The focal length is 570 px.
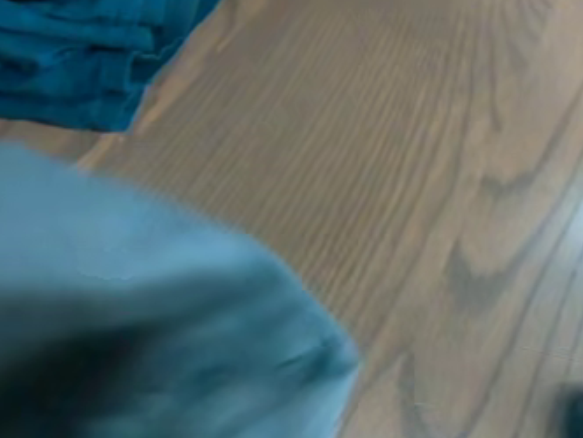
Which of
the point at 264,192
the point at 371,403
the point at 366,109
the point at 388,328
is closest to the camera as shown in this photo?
the point at 371,403

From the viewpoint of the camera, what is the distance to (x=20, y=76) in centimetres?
29.1

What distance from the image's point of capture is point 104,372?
9.92 inches

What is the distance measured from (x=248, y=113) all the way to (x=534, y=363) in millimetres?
217

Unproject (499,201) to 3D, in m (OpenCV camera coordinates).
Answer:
(0.134, -0.011, 0.354)

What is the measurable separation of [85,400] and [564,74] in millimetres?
400

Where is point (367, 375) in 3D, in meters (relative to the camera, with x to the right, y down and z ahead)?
(0.039, 0.078, 0.283)

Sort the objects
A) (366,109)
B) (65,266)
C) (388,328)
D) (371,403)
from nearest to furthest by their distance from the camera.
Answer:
(65,266) < (371,403) < (388,328) < (366,109)

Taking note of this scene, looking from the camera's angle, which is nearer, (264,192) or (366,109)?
(264,192)

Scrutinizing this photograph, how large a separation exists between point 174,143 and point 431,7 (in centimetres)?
23.3

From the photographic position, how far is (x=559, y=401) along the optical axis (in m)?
0.298

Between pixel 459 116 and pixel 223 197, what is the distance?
17.5 cm

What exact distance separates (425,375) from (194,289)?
0.125 meters

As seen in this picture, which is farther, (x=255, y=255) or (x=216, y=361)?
(x=255, y=255)

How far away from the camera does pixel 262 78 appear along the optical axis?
353mm

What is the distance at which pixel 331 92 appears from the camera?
0.362 m

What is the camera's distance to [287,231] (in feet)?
1.016

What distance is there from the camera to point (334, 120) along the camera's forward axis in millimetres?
351

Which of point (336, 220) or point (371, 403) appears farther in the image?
point (336, 220)

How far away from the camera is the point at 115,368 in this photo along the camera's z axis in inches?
9.94

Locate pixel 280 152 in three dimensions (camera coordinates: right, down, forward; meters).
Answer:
(-0.006, -0.038, 0.332)

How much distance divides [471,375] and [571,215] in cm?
14.3

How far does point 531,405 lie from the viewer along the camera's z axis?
29.4 centimetres
